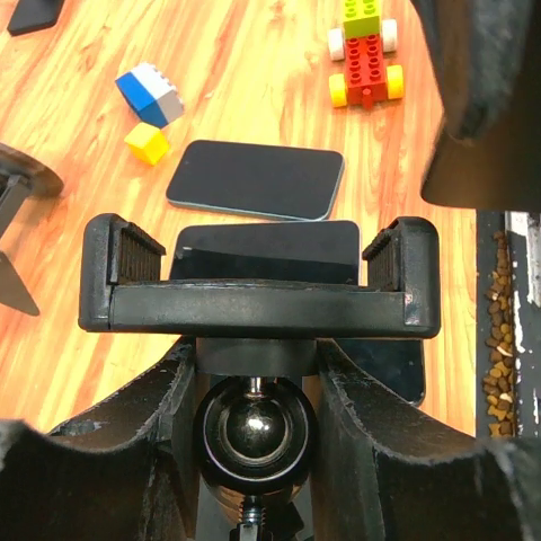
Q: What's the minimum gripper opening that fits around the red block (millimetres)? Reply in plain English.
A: The width of the red block is 34 millimeters.
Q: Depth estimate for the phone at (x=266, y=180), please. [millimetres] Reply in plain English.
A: The camera is separated from the phone at (x=266, y=180) by 409 millimeters.
